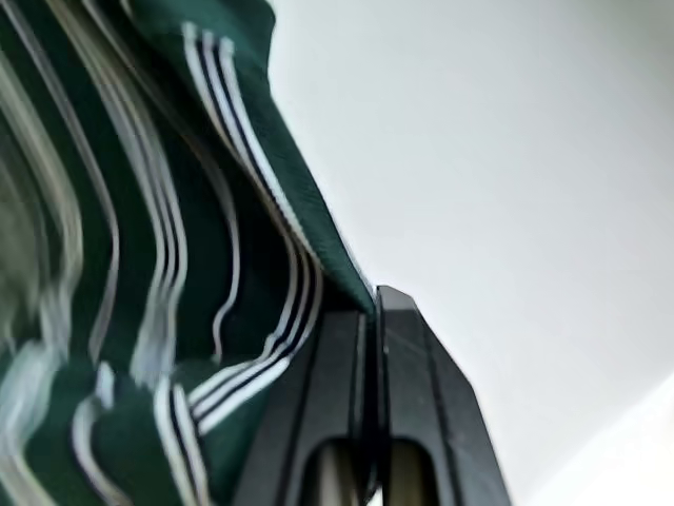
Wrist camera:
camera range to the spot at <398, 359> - 65 millimetres
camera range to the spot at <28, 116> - 128 millimetres
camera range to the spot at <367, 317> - 78 millimetres
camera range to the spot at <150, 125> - 124 millimetres
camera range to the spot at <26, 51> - 119 millimetres
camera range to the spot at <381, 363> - 67 millimetres
